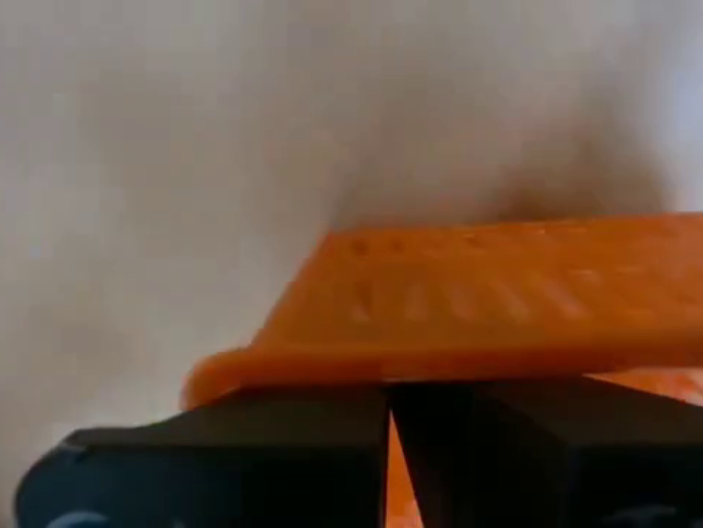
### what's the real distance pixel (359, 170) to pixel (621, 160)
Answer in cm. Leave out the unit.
6.4

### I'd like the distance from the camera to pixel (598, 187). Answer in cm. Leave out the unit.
12.0

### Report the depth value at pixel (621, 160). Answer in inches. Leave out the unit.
4.6

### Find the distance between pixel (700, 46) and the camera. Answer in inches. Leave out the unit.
4.0

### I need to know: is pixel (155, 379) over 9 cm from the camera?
Yes.

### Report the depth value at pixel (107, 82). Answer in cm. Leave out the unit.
9.4

